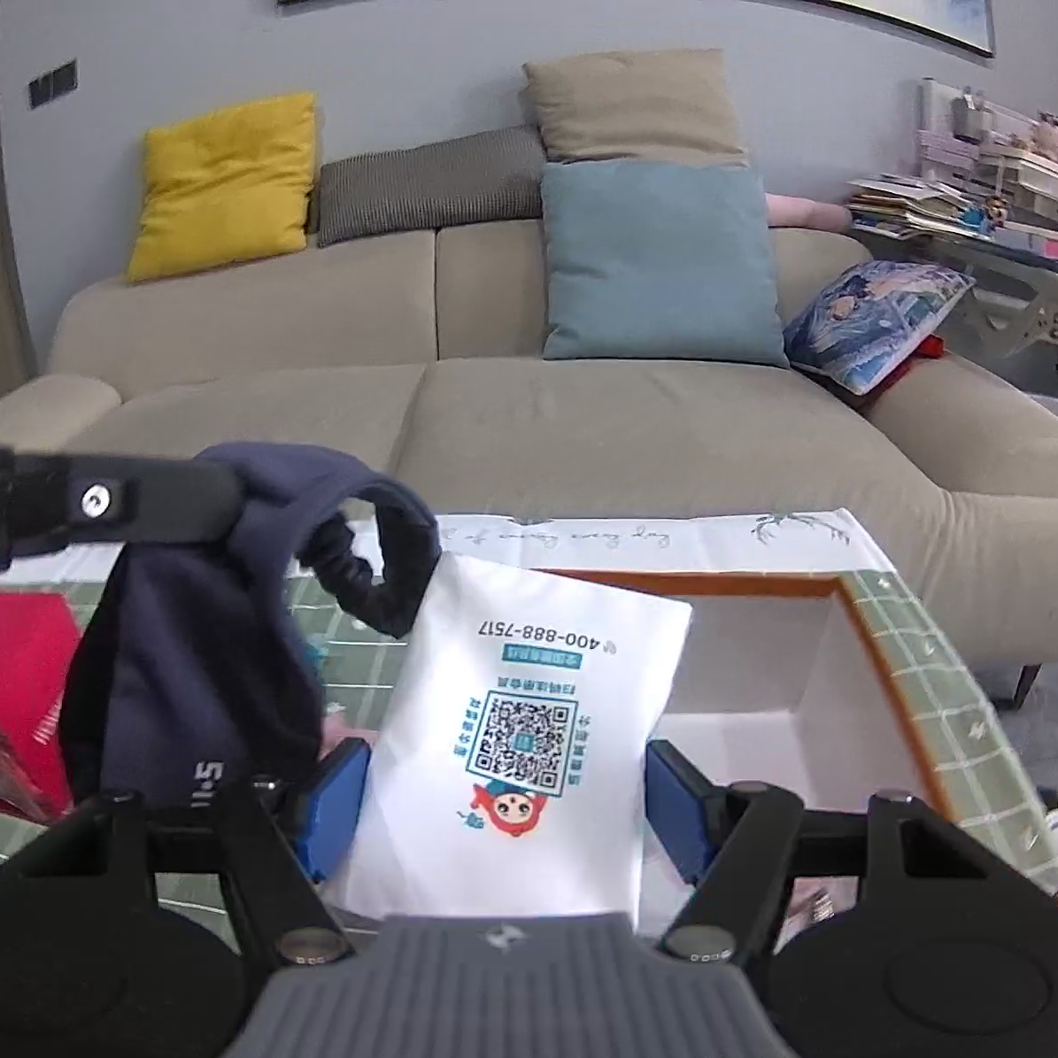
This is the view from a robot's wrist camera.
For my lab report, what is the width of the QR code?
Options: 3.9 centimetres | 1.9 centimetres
1.9 centimetres

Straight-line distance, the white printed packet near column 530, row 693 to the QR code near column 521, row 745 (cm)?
1.2 centimetres

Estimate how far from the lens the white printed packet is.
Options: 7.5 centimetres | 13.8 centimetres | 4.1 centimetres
13.8 centimetres

